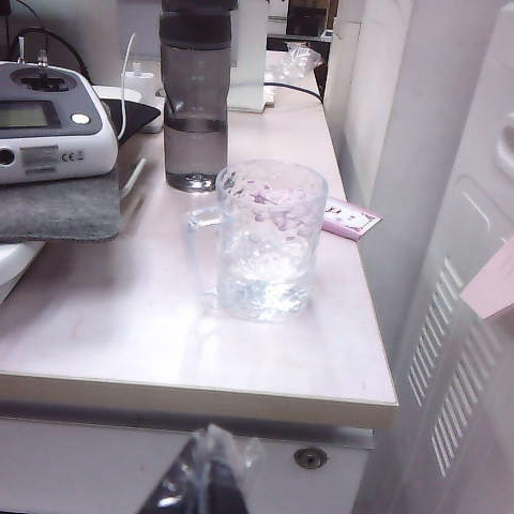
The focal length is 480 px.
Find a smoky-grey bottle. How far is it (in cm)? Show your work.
Location: (195, 95)
Edge pixels: (165, 93), (227, 97)
Size in the image = √((227 − 165)² + (97 − 93)²) = 62 px
Actual size ≈ 6.3 cm
Distance from the camera = focal length × actual size / size in the image = 480 × 6.3 / 62 = 48.8 cm
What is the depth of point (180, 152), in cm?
52.1
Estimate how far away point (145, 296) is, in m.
0.376
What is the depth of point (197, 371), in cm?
31.3
